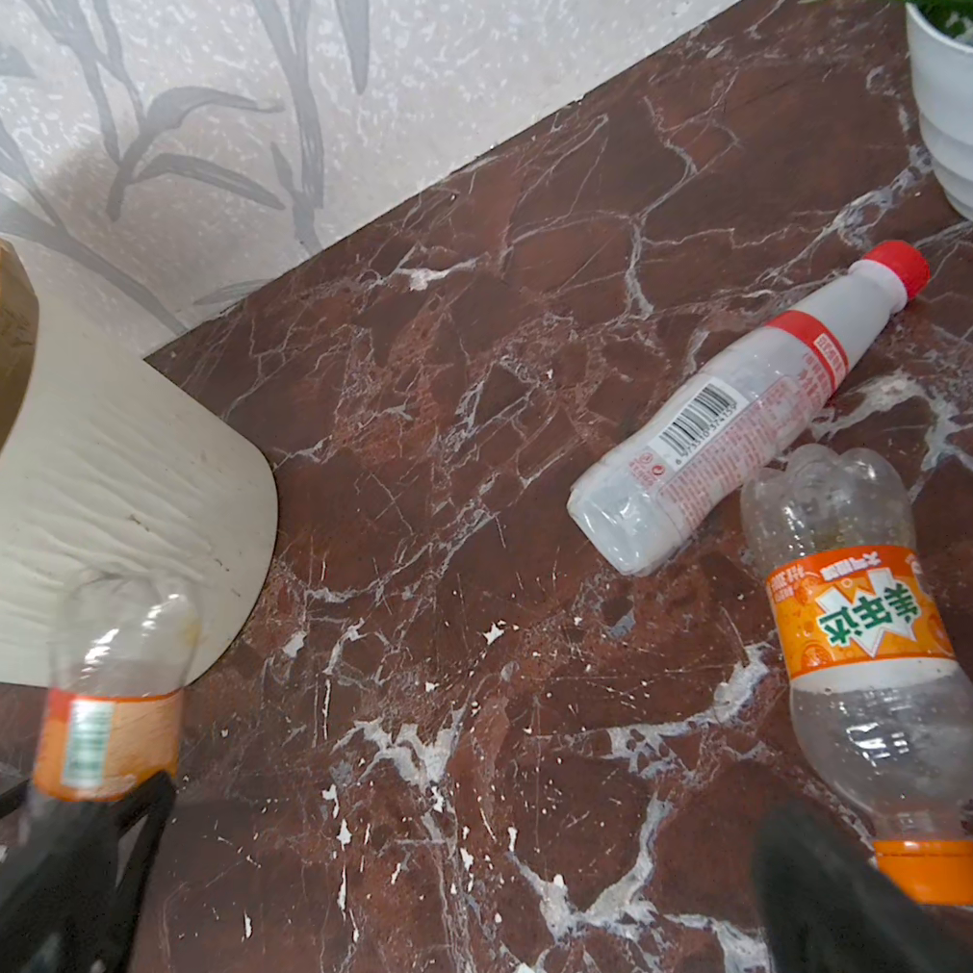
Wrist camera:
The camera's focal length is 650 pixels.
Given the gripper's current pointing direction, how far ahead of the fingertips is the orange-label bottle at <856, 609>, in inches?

5.3 in

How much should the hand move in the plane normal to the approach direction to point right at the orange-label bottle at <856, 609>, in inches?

6.4 in to the right / 2.8 in down

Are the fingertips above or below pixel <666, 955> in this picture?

above

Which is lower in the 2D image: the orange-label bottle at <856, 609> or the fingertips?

the fingertips

